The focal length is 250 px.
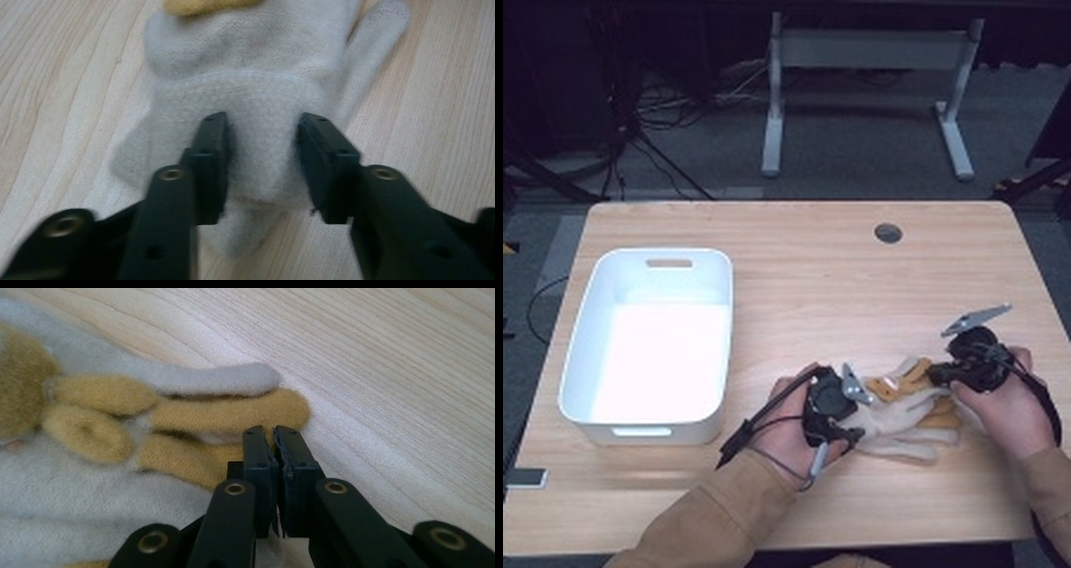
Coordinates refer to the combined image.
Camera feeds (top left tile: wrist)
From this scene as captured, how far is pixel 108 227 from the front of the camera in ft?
0.213

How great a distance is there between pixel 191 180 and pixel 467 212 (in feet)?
0.443

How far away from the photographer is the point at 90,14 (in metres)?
0.149

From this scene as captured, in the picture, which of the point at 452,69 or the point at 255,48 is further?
the point at 452,69

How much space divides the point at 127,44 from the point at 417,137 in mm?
167

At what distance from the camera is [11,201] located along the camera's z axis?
12.0 cm

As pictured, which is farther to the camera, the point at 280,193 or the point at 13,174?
the point at 13,174

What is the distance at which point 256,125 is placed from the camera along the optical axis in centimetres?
10.1

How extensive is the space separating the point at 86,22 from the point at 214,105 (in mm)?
106

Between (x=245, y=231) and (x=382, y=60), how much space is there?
11.1cm

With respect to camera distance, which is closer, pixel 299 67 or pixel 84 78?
pixel 299 67

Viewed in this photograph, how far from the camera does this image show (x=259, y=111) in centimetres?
10.1

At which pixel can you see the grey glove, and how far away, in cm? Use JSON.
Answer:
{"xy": [257, 57], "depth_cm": 11.9}

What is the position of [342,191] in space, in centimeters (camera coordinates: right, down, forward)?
(2.9, 1.6, 7.6)

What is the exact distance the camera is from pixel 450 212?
12.2 centimetres

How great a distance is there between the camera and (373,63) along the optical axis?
0.429ft

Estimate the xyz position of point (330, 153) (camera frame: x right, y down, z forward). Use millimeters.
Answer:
(25, 4, 75)

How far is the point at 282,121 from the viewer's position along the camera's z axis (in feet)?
0.330
